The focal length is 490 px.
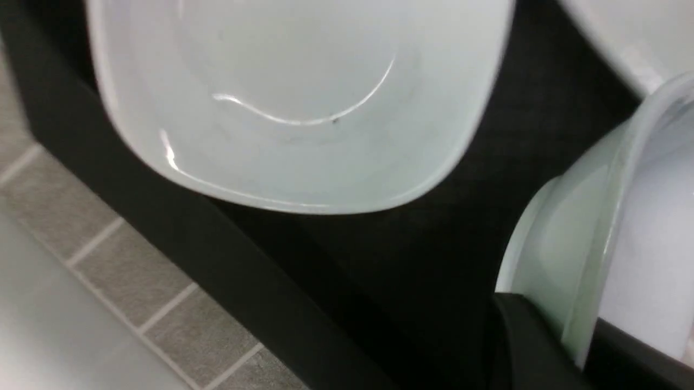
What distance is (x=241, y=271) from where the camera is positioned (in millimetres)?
170

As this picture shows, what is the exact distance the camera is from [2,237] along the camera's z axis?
0.178 meters

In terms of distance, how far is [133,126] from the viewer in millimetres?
149

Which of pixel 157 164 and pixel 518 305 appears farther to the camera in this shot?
pixel 157 164

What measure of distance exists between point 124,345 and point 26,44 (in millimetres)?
115

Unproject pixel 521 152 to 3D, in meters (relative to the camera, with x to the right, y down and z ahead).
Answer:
(0.070, -0.017, 0.196)

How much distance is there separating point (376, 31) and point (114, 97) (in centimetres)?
8.8

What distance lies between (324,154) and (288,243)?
3.8 cm

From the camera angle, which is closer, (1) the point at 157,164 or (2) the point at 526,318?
(2) the point at 526,318

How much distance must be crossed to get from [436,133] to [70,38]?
119 mm

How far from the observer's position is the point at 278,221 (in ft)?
0.616

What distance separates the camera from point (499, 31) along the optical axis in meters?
0.154

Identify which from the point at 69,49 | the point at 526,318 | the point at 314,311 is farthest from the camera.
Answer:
the point at 314,311

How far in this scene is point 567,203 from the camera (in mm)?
117

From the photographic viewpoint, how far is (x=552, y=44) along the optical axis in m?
0.184

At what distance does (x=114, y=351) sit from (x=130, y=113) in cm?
10.1

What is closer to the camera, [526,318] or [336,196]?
[526,318]

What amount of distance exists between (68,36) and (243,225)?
7.9cm

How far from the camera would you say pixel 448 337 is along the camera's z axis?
8.51 inches

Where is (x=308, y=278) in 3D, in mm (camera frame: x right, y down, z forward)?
(-14, 31, 182)

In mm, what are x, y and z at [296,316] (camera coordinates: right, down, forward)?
(-18, 44, 177)

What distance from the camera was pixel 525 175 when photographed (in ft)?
0.654

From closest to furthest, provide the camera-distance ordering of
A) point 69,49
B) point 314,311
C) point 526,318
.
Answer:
point 526,318 → point 69,49 → point 314,311
